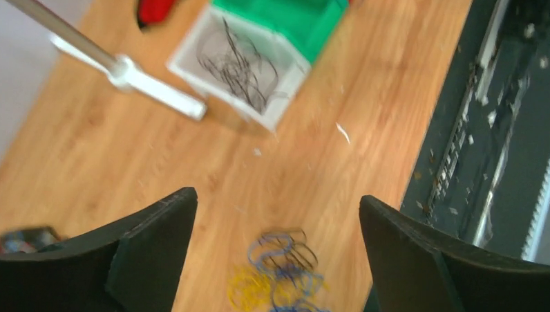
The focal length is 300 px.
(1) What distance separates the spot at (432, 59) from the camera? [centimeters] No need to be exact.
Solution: That's 45 centimeters.
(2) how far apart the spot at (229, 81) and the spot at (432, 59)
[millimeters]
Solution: approx 325 millimeters
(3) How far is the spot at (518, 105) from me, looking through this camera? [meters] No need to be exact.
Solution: Approximately 0.41 meters.
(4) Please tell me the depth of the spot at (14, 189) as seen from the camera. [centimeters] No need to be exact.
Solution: It's about 55 centimeters away.
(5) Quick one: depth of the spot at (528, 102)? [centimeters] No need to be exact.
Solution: The camera is 41 centimeters from the spot at (528, 102).
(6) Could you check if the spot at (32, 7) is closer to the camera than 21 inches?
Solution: yes
